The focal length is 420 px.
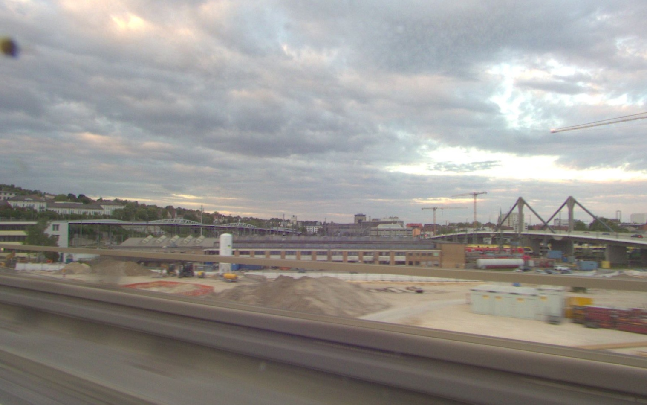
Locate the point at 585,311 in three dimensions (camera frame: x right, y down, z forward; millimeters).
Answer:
(28190, 11224, 44621)

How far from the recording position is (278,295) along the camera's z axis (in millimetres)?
48202

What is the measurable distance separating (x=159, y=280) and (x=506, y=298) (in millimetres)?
56997

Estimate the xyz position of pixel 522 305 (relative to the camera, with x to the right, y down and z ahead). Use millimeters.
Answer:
(23004, 11431, 48073)

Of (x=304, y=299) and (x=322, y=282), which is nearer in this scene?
(x=304, y=299)

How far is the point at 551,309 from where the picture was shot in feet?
152

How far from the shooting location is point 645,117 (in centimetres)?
7598

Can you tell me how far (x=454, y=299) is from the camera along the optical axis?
6342cm

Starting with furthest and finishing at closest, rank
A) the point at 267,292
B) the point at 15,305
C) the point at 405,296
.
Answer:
the point at 405,296 > the point at 267,292 > the point at 15,305

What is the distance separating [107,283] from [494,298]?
5156cm

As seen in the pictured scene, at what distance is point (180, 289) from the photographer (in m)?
68.0

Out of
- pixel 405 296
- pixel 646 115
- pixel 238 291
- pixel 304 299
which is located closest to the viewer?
pixel 304 299

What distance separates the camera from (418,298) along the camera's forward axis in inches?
2570

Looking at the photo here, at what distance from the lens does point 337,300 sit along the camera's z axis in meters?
47.5

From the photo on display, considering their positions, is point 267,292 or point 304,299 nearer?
point 304,299

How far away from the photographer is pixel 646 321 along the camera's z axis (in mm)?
40792

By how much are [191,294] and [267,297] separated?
2040 centimetres

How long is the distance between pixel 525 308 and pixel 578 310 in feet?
17.2

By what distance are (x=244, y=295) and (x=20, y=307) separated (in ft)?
158

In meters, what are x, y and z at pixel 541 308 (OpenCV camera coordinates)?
(24.63, 11.52, 46.92)

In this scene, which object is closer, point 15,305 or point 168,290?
point 15,305

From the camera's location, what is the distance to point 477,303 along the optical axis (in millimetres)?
50799

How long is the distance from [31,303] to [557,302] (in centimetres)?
5146
